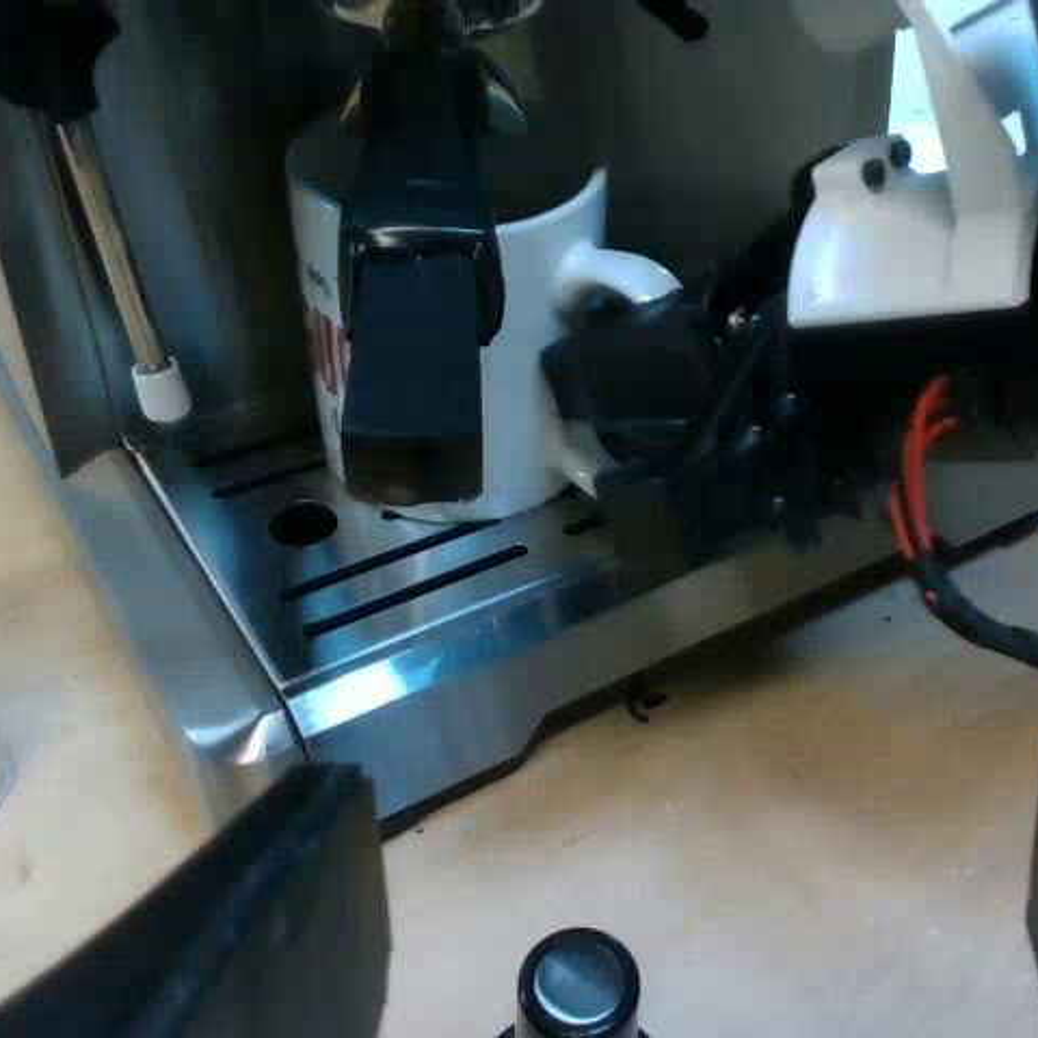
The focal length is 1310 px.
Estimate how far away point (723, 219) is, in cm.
47.2
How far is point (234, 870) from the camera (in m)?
0.094
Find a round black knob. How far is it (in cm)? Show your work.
Pixel: (580, 985)
Endpoints: (517, 982), (641, 982)
Size in pixels = 641 - 517 = 124 px
Real size ≈ 2.4 cm
Depth = focal length × real size / size in pixels = 1310 × 2.4 / 124 = 25.4 cm
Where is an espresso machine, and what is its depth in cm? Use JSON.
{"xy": [206, 195], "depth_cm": 34.3}
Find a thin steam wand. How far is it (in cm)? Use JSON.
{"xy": [104, 238], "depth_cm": 32.5}
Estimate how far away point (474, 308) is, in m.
0.210
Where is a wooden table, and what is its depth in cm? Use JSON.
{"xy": [866, 736], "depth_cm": 40.1}
